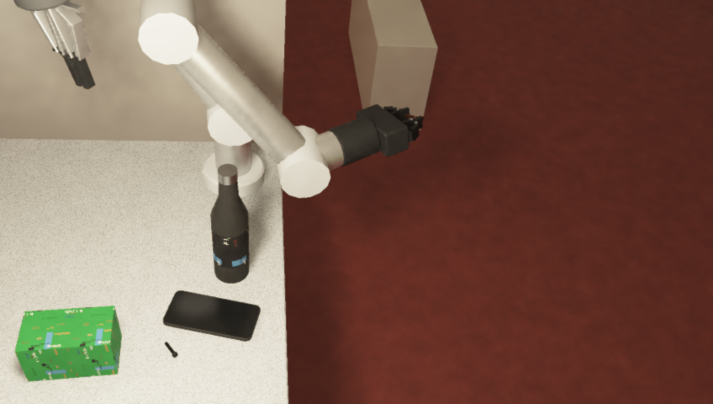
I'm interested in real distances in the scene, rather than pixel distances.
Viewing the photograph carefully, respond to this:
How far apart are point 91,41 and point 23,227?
0.47m

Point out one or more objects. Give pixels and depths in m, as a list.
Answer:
- bottle (229,229): 1.033 m
- phone (212,316): 1.063 m
- box (69,343): 0.919 m

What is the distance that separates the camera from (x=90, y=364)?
3.117ft

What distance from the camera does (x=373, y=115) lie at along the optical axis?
126.8cm

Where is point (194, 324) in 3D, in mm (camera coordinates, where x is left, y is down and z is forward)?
(258, 195, 1048)

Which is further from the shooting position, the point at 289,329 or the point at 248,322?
the point at 289,329

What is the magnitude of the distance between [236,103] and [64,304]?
0.43 meters

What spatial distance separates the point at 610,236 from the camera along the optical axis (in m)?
2.19

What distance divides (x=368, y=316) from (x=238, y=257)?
83.0 cm

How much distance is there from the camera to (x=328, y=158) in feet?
3.93

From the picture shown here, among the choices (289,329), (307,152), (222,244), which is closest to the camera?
(222,244)

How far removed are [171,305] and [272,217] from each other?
0.877ft

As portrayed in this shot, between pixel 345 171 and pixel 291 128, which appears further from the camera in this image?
pixel 345 171

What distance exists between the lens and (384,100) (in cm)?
238.5

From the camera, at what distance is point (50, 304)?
1.06 m

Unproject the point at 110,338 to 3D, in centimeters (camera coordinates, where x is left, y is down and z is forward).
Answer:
(34.9, 19.4, 93.2)

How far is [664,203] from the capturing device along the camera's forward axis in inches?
92.10

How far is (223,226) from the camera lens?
1030 mm
